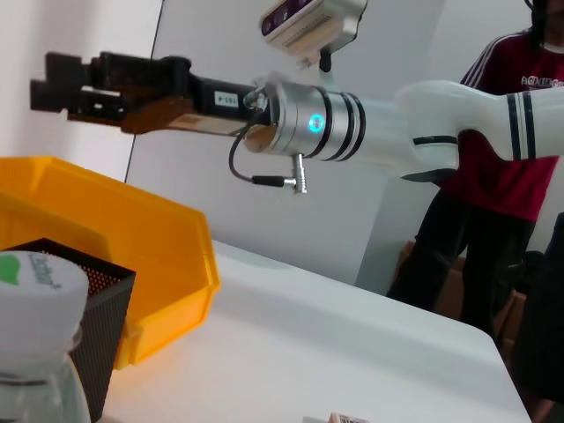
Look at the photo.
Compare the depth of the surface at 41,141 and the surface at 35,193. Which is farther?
The surface at 41,141
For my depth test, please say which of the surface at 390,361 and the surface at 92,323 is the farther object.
The surface at 390,361
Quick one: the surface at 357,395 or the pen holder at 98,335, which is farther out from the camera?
The surface at 357,395
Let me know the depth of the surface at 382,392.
513 mm
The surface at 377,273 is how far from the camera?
2747 mm
